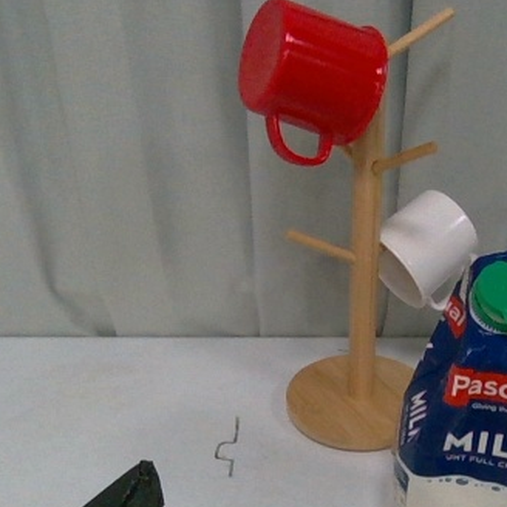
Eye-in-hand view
Q: How deep is the cup at (311, 68) relative to the fingertips, in the gripper's pointing direction?
A: The cup at (311, 68) is 30.3 centimeters ahead.
Q: How far are the gripper fingertips from the wooden mug tree at (342, 399)?
A: 42.3 centimeters away.
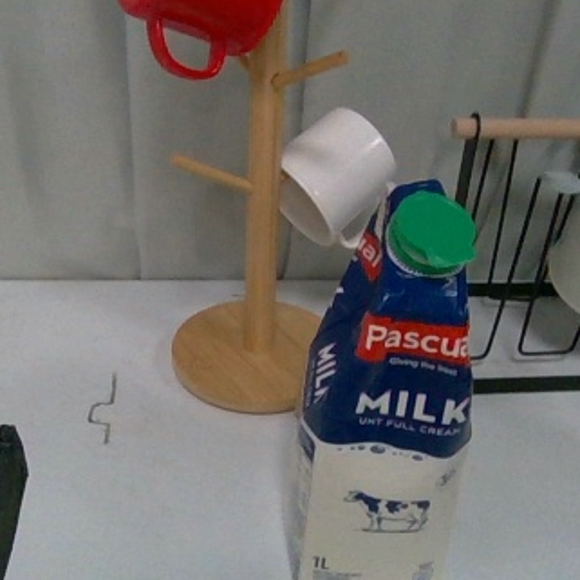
Q: How deep is the wooden mug tree at (237, 353) relative to the fingertips, in the gripper's pointing direction?
A: The wooden mug tree at (237, 353) is 35.0 centimeters ahead.
Q: How far are the gripper fingertips from the green cap at (430, 228)?
A: 18.0 centimeters away.
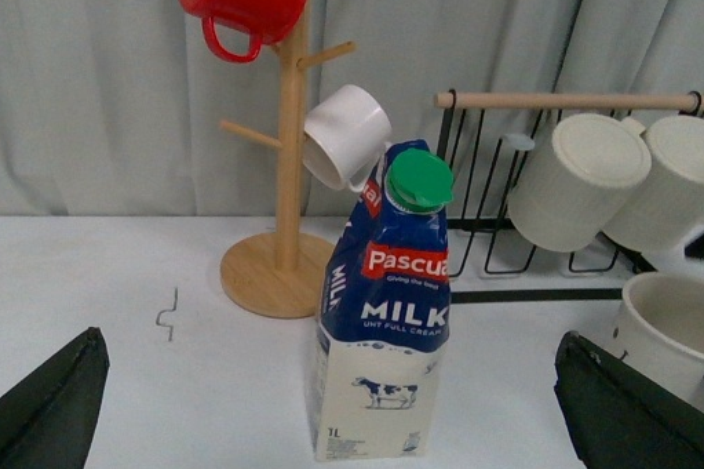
Q: How deep is the wooden mug tree at (273, 272) relative to the fingertips, in the gripper's pointing direction?
A: The wooden mug tree at (273, 272) is 35.0 centimeters ahead.
Q: How far are the gripper fingertips from the green cap at (419, 177)?
A: 18.0 centimeters away.
